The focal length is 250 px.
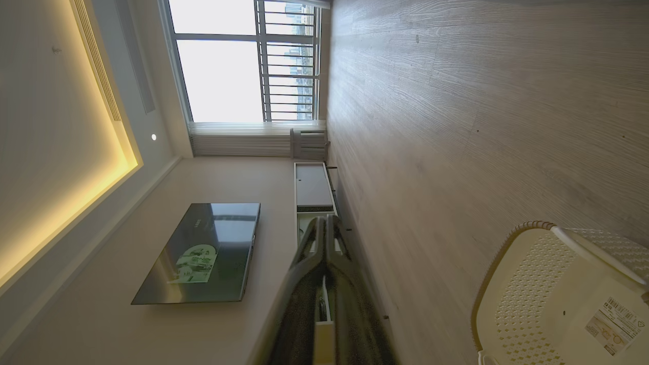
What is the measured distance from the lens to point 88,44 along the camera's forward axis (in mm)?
2539

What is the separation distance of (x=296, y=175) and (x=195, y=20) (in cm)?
298.3

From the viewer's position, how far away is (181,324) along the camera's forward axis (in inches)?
64.42

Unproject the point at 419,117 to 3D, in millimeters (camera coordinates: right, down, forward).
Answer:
(372, -253, 987)

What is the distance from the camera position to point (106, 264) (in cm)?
209.6

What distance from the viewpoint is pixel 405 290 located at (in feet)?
3.93

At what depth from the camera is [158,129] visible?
3.68 meters

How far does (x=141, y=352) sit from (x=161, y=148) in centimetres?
302.1

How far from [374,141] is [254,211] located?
1511mm

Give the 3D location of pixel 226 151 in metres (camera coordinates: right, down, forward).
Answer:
(-1.508, -0.473, 3.879)

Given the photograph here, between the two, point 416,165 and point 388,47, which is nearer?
point 416,165

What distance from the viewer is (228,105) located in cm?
410.2

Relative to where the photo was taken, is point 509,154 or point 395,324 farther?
point 395,324

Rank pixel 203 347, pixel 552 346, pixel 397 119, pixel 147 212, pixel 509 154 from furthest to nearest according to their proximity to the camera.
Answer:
pixel 147 212 → pixel 203 347 → pixel 397 119 → pixel 509 154 → pixel 552 346

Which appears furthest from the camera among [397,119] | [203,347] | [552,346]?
[203,347]

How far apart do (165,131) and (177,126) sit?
7.54 inches

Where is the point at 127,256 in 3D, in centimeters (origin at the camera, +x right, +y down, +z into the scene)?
(-173.4, 65.4, 216.8)

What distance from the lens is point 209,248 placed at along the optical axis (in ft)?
6.91

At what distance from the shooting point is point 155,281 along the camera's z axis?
1.81 meters

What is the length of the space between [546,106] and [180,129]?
14.496 feet

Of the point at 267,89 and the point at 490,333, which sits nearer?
the point at 490,333

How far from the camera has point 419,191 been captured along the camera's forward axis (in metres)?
1.02

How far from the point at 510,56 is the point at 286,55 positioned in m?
3.58
